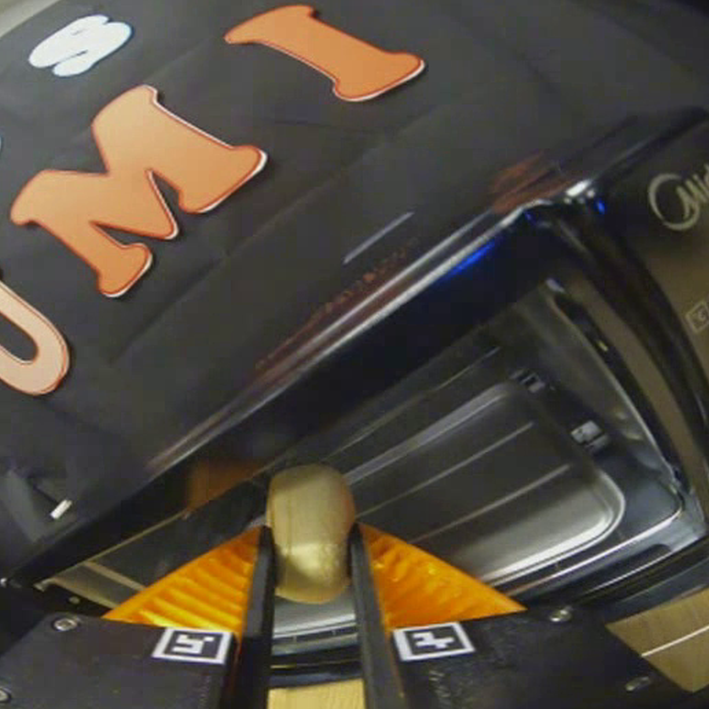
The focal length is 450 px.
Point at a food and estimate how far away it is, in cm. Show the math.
Position in the image: (311, 531)
Endpoints: (268, 534), (351, 534)
Span in pixels = 351 − 268 = 83 px
Actual span ≈ 2.6 cm
Distance = focal length × actual span ÷ span in pixels = 450 × 2.6 ÷ 83 = 14.1 cm
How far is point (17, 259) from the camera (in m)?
0.737
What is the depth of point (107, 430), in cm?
99.8
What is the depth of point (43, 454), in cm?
108.6
